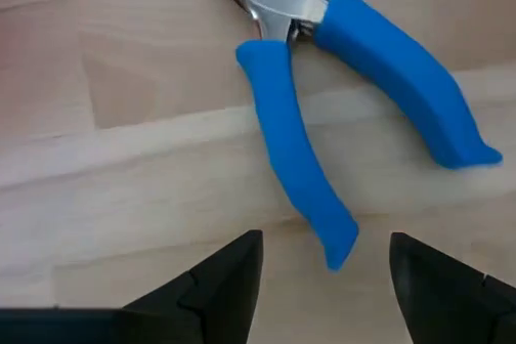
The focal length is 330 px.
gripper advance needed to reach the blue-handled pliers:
1 centimeter.
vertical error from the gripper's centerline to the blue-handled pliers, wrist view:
Up 7 centimeters.
